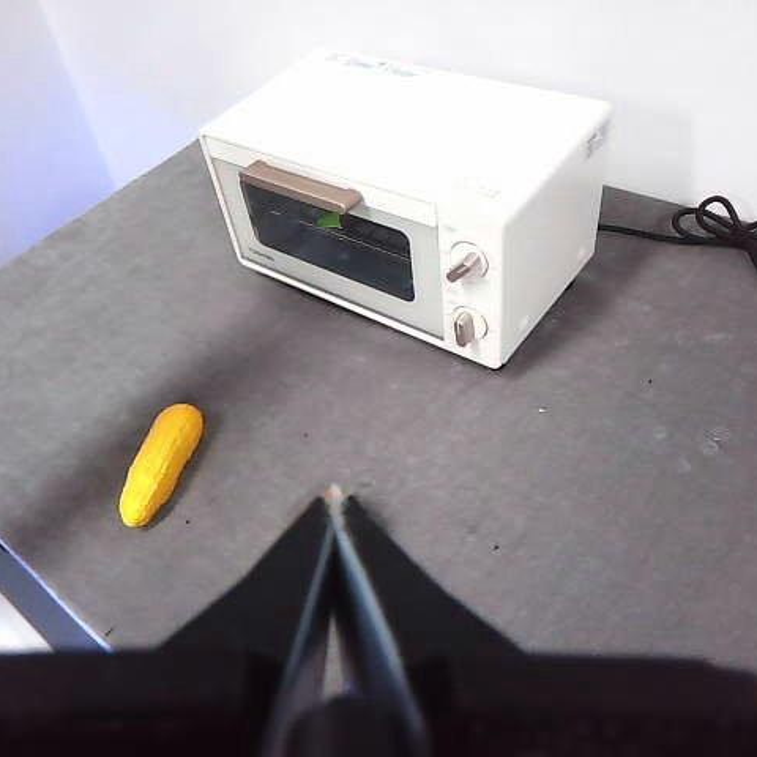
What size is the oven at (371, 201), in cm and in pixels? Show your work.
Actual size ~ 42.4 cm
Edges: (208, 171), (595, 243)
Size in the image = sqrt((595 - 208)**2 + (243 - 171)**2) = 394 px
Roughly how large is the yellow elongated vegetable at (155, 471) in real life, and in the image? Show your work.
Actual size ~ 13.0 cm
Edges: (127, 526), (190, 404)
Size in the image = sqrt((190 - 127)**2 + (526 - 404)**2) = 137 px
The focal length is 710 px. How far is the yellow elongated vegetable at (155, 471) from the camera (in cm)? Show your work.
Distance = focal length * actual size / size in the image = 710 * 13.0 / 137 = 67.4 cm
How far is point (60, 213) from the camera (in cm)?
170.1
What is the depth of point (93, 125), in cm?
161.2
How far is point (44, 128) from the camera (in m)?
1.582
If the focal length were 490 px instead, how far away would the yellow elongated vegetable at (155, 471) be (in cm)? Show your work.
Distance = focal length * actual size / size in the image = 490 * 13.0 / 137 = 46.5 cm
